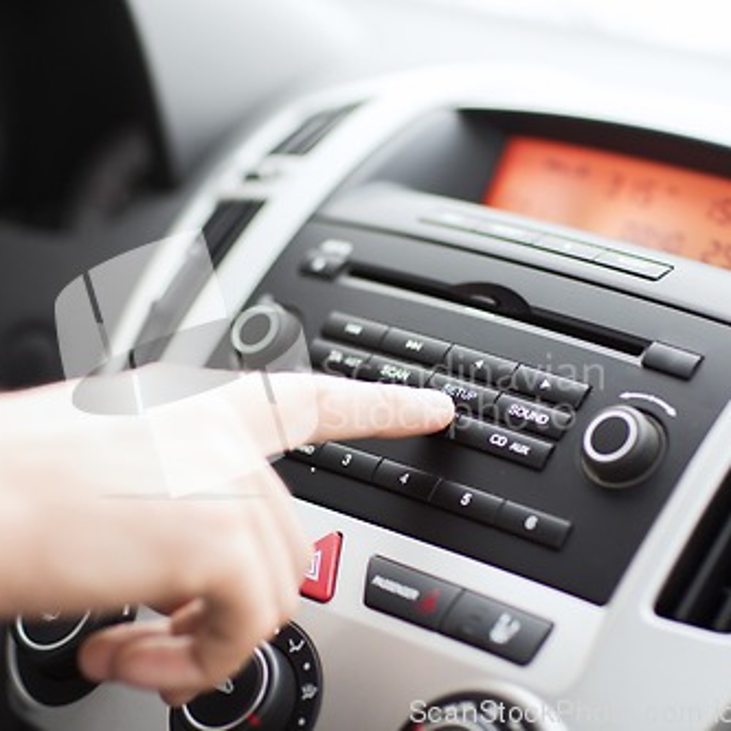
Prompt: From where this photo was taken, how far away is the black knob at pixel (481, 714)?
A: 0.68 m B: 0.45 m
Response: A

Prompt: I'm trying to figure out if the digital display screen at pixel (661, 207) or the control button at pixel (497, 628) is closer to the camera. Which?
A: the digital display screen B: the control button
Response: B

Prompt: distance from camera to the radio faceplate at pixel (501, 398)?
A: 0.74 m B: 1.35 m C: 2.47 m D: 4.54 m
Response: A

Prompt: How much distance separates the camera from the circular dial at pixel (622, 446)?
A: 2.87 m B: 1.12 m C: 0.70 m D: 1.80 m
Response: C

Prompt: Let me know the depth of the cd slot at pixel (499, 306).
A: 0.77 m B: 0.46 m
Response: A

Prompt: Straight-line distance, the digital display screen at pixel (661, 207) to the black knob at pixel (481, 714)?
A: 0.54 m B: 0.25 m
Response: B

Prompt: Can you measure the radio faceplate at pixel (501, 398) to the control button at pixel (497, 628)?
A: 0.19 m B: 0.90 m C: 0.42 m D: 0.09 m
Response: D

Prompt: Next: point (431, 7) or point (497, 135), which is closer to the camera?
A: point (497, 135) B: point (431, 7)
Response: A

